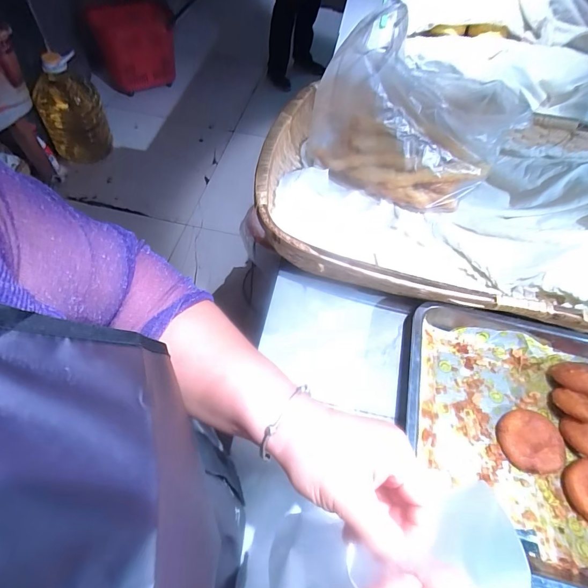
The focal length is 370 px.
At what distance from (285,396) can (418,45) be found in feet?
3.79

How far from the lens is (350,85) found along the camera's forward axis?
2.142 ft

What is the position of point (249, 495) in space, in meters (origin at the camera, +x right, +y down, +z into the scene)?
(-0.057, 0.261, 0.481)

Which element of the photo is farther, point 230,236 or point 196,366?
point 230,236

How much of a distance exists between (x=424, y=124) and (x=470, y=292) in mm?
310

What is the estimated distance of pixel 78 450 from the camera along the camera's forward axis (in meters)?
0.15

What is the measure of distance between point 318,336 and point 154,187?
1.88 meters

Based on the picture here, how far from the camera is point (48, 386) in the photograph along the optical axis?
152 mm

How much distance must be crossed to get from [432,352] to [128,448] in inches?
20.48

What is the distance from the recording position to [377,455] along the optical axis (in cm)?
25.2

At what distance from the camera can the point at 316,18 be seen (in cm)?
236.7

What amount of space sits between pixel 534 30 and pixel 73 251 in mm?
1329

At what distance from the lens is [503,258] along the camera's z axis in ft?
2.24

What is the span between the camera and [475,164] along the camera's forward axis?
2.218 ft

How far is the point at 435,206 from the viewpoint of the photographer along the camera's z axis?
2.385ft

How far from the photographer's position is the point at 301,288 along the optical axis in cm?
66.2

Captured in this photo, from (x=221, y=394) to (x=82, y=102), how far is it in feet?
6.75

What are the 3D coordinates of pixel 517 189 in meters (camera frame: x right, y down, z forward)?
(0.447, -0.210, 0.743)

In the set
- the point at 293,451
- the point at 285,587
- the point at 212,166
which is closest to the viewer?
the point at 293,451

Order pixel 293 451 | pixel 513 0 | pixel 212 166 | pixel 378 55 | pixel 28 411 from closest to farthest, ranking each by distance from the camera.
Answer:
pixel 28 411 → pixel 293 451 → pixel 378 55 → pixel 513 0 → pixel 212 166

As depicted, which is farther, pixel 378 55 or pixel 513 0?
pixel 513 0

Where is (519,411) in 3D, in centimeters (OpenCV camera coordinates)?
(32.4, 16.9, 53.5)

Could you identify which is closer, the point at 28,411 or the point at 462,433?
the point at 28,411
